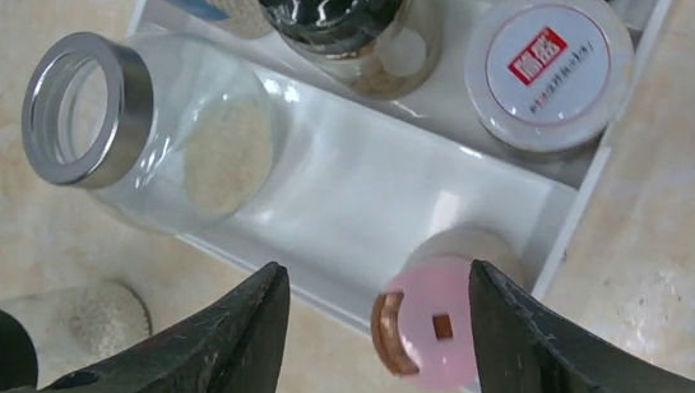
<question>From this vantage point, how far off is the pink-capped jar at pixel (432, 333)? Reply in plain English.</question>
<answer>Looks like 7.8 inches.</answer>
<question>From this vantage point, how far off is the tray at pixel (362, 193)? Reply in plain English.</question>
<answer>Looks like 12.7 inches.</answer>
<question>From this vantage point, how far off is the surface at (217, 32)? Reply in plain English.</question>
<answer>Looks like 14.0 inches.</answer>
